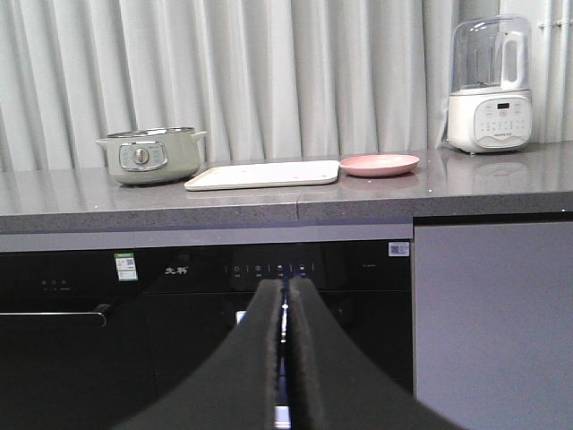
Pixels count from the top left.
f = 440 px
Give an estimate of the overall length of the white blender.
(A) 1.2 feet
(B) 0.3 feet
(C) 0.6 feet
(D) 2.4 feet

(A)

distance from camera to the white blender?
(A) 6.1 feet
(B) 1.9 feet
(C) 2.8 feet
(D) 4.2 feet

(D)

